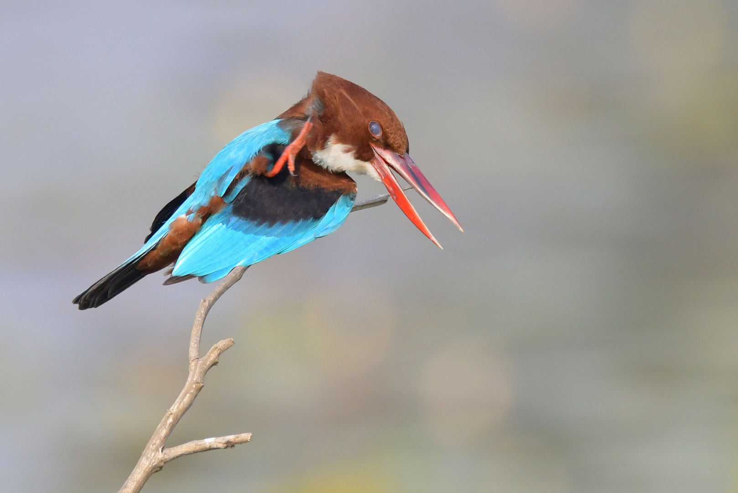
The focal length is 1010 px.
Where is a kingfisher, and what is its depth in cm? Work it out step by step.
Location: (276, 190)
Edges: (75, 299), (400, 125)
Apparent span = √((400 - 75)² + (299 - 125)²) = 369 px
Real span ≈ 18.5 cm
Distance = focal length × real span / apparent span = 1010 × 18.5 / 369 = 50.6 cm
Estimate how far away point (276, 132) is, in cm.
51.1
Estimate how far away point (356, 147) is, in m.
0.507
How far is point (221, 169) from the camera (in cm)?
51.0
